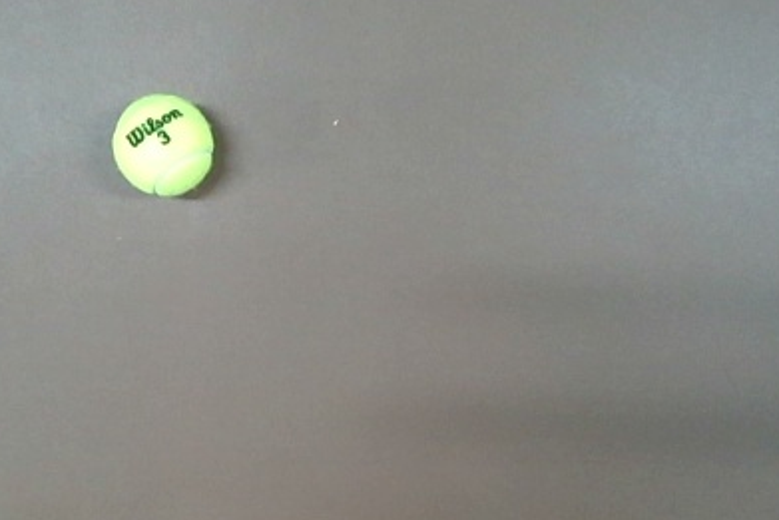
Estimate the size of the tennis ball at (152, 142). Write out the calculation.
Actual size ≈ 6.8 cm
Edges: (113, 134), (213, 156)
Size in the image = √((213 - 113)² + (156 - 134)²) = 102 px
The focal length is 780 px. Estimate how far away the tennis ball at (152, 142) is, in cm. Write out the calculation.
Distance from the camera = focal length · actual size / size in the image = 780 · 6.8 / 102 = 52.0 cm
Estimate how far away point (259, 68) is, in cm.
55.9
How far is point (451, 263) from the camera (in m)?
0.589
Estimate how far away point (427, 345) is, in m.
0.604
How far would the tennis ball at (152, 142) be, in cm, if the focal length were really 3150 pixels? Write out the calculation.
Distance from the camera = focal length · actual size / size in the image = 3150 · 6.8 / 102 = 210.0 cm
